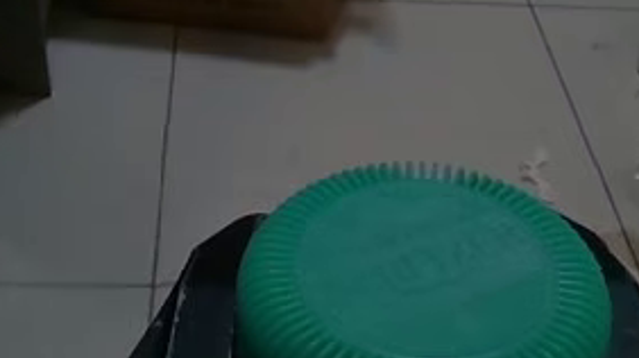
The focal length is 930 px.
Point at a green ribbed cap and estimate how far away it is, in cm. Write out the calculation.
Location: (424, 316)
Edges: (236, 353), (606, 353)
Size in the image = 606 - 236 = 370 px
Actual size ≈ 2.6 cm
Depth = focal length * actual size / size in the image = 930 * 2.6 / 370 = 6.5 cm
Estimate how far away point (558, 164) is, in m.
1.150
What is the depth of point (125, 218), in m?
1.022
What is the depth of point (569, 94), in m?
1.257
